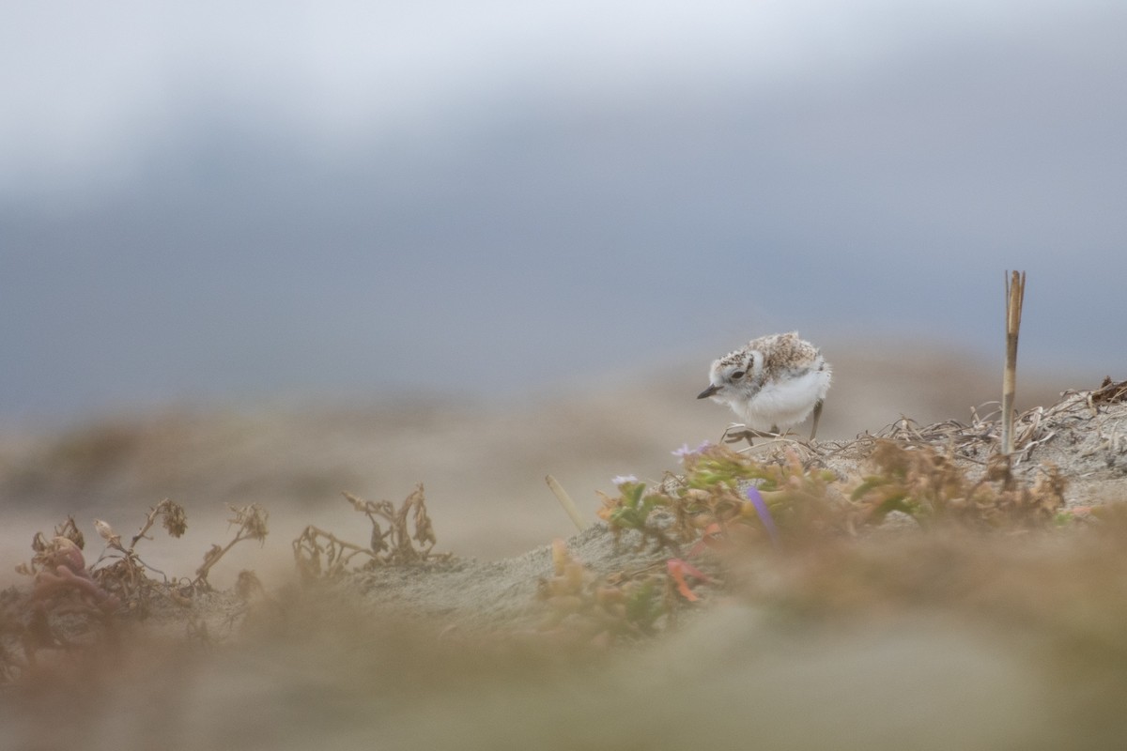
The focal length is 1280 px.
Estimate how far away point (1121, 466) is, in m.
0.368
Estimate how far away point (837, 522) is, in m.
0.286
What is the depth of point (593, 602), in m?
0.273
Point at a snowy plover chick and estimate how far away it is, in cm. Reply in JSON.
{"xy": [771, 382], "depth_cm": 53.6}
